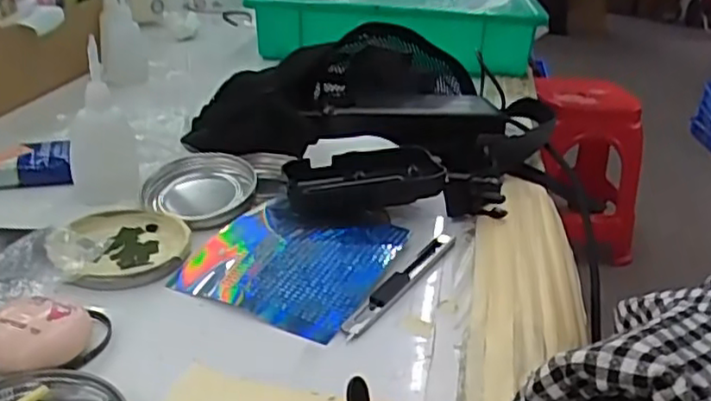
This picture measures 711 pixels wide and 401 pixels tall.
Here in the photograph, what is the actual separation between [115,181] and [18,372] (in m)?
0.194

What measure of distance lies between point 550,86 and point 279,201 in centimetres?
163.0

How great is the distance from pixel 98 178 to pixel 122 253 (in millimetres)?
80

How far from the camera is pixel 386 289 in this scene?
0.389m

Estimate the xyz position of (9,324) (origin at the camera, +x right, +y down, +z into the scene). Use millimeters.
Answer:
(-159, 57, 308)

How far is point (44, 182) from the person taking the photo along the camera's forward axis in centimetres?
48.4

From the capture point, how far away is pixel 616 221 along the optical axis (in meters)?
2.002

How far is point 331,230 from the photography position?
431 millimetres

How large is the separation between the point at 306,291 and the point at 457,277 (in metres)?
0.097

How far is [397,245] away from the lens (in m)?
0.434

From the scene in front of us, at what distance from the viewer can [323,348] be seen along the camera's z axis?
1.132ft

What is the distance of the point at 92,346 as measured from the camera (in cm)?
33.1

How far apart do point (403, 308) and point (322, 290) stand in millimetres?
47

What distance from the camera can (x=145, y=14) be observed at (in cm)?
97.6

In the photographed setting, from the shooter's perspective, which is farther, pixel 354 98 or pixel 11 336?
pixel 354 98

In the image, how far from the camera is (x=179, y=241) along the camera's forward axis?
42.2 cm

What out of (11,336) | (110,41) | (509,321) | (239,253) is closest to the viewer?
(11,336)

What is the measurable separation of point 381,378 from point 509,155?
27.3cm

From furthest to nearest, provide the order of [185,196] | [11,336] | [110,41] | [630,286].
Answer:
[630,286] → [110,41] → [185,196] → [11,336]

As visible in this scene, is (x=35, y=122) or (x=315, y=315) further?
(x=35, y=122)

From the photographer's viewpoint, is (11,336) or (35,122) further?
(35,122)

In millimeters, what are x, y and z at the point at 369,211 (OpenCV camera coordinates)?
(10, 7, 466)

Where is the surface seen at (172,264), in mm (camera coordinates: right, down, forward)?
(-108, 37, 396)
